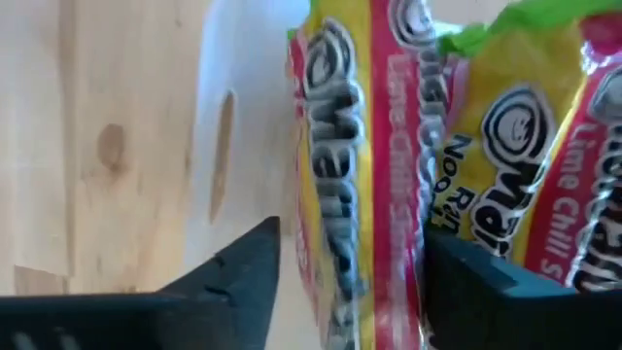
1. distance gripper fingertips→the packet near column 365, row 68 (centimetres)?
5.6 centimetres from the fingertips.
